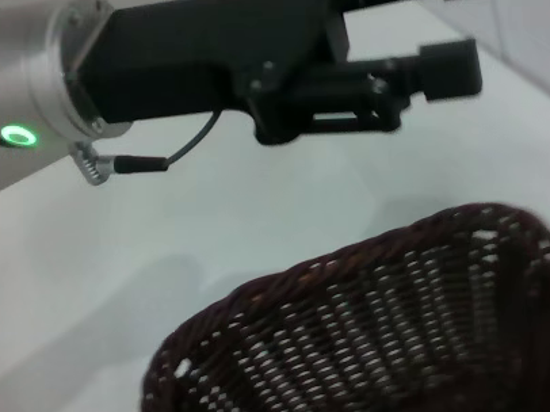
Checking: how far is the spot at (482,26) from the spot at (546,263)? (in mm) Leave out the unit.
398
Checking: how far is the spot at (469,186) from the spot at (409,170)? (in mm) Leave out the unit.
62
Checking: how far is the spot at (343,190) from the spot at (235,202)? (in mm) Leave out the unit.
111
